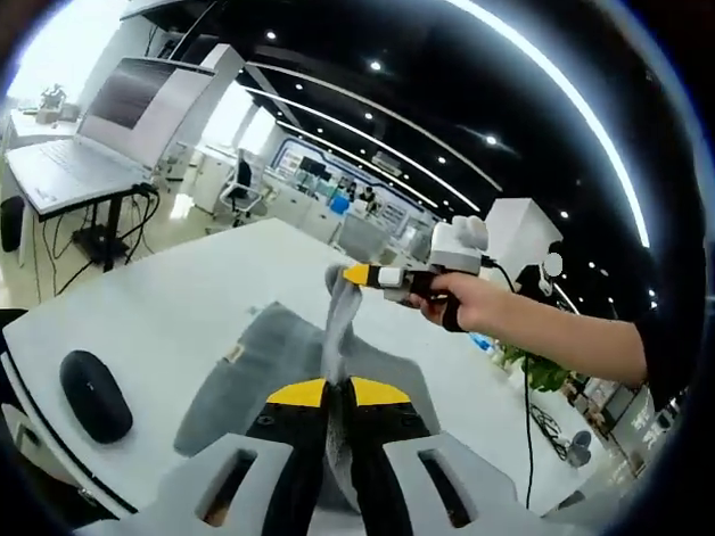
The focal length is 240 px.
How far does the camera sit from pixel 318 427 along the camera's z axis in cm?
6.9

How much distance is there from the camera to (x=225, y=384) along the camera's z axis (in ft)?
0.746

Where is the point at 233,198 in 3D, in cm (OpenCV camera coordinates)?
(-122.6, -69.9, 211.8)

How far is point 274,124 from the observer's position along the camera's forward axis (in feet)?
17.799

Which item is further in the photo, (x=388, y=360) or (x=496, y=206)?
(x=496, y=206)

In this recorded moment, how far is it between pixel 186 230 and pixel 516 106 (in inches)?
154.11

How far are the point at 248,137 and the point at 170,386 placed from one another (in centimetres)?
678.1

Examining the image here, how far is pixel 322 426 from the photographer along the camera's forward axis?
0.230 feet

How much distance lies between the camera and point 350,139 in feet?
18.257

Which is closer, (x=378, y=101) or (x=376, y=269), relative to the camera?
(x=376, y=269)

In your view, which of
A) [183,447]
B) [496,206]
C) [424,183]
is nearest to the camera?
[183,447]

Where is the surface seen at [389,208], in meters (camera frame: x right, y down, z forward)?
(0.793, -1.437, 5.730)

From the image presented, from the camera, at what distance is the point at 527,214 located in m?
3.041

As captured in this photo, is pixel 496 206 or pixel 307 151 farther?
pixel 307 151

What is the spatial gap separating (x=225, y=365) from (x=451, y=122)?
3942 millimetres

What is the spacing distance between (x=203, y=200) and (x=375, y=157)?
4.159 m

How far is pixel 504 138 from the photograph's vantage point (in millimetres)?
2545

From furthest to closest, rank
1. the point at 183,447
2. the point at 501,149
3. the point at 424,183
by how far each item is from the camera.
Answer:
the point at 424,183 → the point at 501,149 → the point at 183,447

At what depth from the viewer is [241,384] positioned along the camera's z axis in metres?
0.242

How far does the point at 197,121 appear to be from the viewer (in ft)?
9.426

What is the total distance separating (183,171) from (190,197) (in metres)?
0.506

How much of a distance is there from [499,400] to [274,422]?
782mm

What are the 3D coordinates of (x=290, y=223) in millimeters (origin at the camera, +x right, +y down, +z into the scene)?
(-802, -538, 2812)
